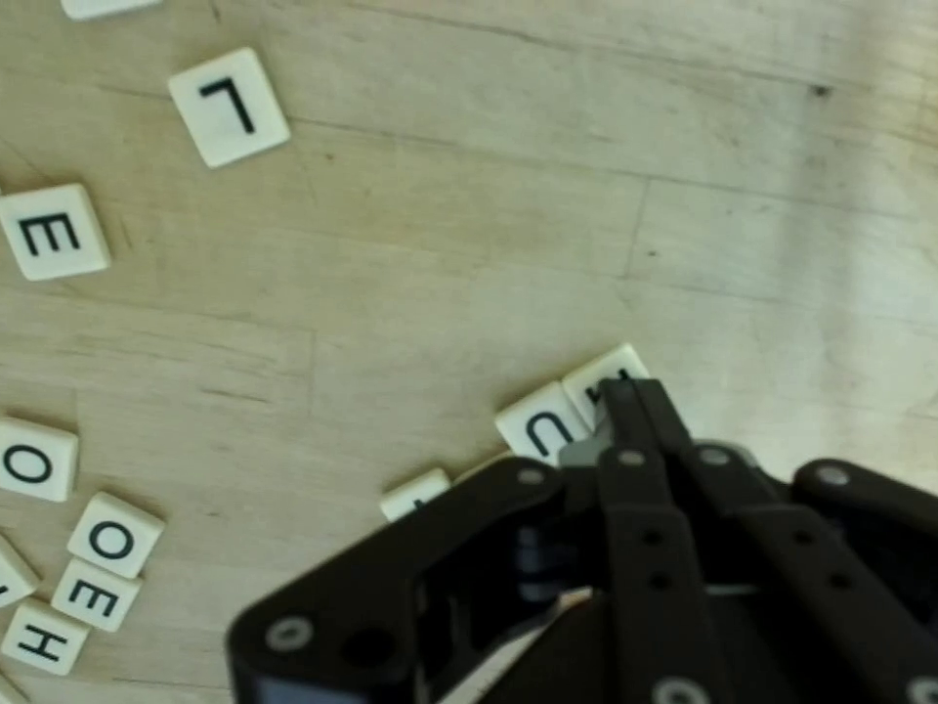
the tile seen at (220, 91) width estimate (inches) = 0.8
the tile seen at (220, 91) camera distance (inches) = 5.7
